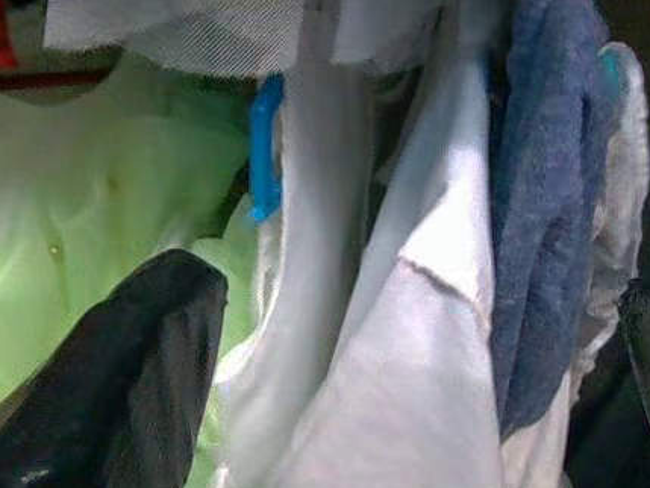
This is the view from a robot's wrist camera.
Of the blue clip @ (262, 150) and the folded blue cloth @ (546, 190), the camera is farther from the blue clip.
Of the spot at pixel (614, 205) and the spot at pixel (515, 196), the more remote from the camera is the spot at pixel (614, 205).
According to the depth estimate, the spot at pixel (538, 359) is 15.9cm from the camera.
